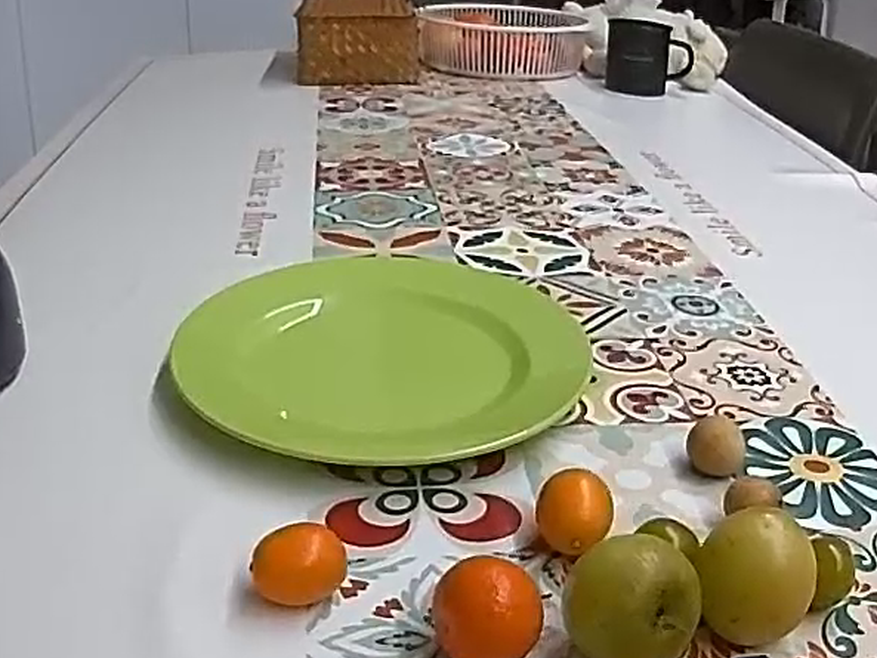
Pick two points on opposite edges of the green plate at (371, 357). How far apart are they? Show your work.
Physical size ≈ 21.5 cm
Edge pixels: (170, 360), (589, 360)
Apparent size = 589 − 170 = 419 px
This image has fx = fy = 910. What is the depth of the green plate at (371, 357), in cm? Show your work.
Depth = focal length × physical size ÷ apparent size = 910 × 21.5 ÷ 419 = 46.7 cm
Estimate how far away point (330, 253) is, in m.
0.633
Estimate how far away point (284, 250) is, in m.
0.642
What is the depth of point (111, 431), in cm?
44.8
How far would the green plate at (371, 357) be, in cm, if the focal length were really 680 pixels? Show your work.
Depth = focal length × physical size ÷ apparent size = 680 × 21.5 ÷ 419 = 34.9 cm
